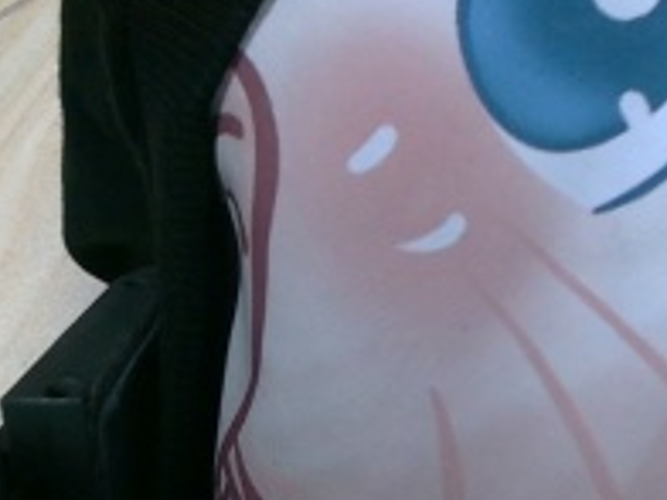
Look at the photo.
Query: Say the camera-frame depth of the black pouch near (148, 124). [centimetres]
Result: 6.0
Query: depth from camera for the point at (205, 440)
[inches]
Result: 2.6
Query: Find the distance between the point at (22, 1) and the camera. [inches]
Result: 6.6
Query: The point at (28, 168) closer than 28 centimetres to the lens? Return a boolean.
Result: true
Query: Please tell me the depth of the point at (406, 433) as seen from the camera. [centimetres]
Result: 4.9
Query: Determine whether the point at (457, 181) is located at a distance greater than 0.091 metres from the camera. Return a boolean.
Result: false
